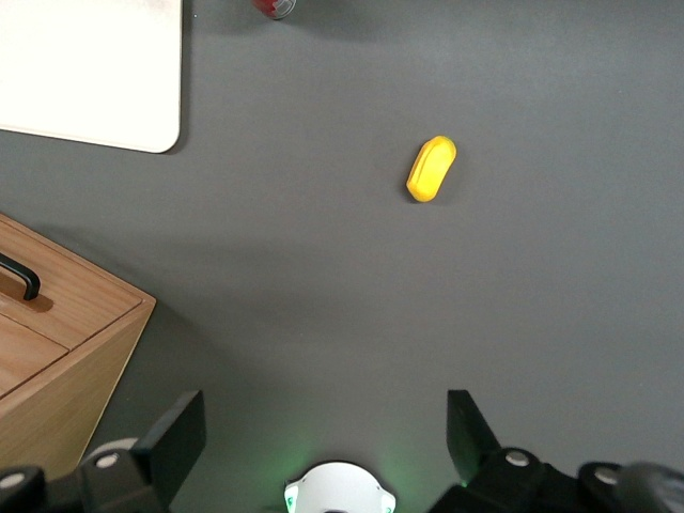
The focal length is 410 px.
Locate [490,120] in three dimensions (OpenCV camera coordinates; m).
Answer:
(0.177, -0.170, 0.508)

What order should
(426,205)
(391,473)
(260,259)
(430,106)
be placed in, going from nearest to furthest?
(430,106), (426,205), (260,259), (391,473)

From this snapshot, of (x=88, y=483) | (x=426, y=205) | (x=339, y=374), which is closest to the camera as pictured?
(x=88, y=483)

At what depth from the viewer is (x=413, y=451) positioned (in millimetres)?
662

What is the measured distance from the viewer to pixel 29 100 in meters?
0.531

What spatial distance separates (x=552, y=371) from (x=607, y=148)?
0.322 meters

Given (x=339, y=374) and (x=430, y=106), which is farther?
(x=339, y=374)

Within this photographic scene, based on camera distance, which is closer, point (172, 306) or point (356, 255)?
point (356, 255)

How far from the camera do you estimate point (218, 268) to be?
1.927 feet

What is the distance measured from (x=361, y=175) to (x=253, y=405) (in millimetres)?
398

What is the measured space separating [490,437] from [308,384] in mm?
557

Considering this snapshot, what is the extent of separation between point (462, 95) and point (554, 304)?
0.312 metres

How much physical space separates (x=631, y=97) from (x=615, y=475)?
1.803ft

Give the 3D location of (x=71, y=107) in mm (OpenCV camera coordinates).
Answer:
(-359, -195, 530)

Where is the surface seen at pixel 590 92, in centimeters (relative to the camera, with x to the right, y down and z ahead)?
(29.4, -19.9, 49.3)

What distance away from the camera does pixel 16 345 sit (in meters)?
0.417

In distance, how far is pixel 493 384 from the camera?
61.8cm

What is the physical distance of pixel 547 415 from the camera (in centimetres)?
62.9

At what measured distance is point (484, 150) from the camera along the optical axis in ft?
1.704

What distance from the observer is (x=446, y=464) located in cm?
66.6

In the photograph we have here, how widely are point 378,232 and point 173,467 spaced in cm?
46.2

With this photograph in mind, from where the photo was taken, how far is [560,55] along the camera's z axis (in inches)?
19.02

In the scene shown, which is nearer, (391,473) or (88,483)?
(88,483)
